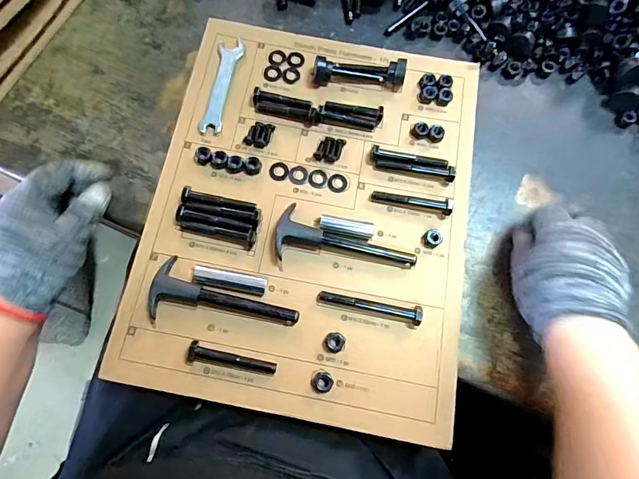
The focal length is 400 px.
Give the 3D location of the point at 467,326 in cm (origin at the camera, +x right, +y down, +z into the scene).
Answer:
(13.4, 7.9, 37.6)

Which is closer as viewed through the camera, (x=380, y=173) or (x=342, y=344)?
(x=342, y=344)

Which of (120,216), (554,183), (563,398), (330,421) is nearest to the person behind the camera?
(563,398)

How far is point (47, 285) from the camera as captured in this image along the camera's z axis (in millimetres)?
308

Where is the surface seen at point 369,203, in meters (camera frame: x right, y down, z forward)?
(0.048, -0.036, 0.398)

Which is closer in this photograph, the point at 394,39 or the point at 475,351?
the point at 475,351

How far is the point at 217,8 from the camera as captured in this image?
450 mm

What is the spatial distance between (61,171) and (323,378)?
0.28 metres

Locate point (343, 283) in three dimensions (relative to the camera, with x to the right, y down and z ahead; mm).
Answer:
(22, 40, 375)

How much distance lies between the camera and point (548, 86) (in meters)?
0.45

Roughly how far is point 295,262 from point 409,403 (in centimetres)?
15.6

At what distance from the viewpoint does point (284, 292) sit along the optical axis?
369mm

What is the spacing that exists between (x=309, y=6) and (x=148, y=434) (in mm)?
472

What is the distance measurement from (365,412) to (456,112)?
0.31 meters

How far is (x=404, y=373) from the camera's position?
360 mm

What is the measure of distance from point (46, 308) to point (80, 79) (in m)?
0.25

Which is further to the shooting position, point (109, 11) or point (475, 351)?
point (109, 11)

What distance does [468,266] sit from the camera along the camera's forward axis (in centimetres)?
39.1

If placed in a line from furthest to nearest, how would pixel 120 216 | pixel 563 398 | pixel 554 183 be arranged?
1. pixel 554 183
2. pixel 120 216
3. pixel 563 398

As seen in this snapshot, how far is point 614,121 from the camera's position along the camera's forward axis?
0.45m

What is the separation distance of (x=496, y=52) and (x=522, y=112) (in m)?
0.07

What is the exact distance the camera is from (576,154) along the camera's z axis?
0.43 meters

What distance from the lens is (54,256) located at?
0.30 metres
